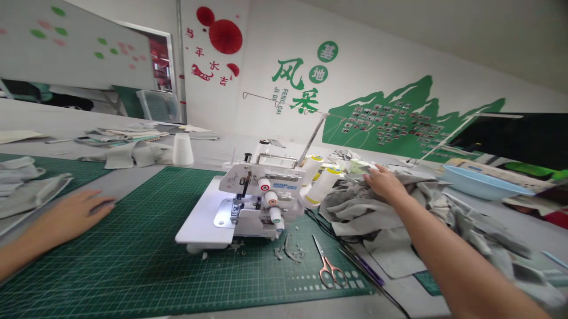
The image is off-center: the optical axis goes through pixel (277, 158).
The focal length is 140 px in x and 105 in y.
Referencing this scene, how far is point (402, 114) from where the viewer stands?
3448mm

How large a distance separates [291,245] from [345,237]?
0.550 ft

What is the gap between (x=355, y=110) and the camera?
10.064 feet

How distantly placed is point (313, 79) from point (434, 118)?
3.82 metres

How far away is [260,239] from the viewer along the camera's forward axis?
345 millimetres

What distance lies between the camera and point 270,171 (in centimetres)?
26.8

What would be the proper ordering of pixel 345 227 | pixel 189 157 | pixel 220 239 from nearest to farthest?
pixel 220 239 → pixel 345 227 → pixel 189 157

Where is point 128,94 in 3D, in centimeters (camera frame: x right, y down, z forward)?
(-200.6, -115.6, 185.6)

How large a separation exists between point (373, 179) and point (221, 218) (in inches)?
16.54

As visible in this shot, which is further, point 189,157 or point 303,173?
point 189,157

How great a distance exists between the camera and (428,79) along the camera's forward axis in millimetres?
2851

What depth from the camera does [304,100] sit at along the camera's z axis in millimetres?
2794

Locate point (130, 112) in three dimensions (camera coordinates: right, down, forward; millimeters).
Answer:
(-2193, -915, 2050)

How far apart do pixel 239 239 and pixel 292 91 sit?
3099mm

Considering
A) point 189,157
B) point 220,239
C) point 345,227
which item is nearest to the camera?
point 220,239

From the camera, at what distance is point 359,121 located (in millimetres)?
3398

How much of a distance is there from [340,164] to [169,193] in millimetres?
921

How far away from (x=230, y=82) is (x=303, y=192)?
2.82m

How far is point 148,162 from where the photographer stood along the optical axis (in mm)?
557

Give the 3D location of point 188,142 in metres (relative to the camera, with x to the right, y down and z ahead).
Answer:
(-0.349, -0.083, 0.541)

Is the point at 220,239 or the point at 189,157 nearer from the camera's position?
the point at 220,239

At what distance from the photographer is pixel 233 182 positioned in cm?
26.5
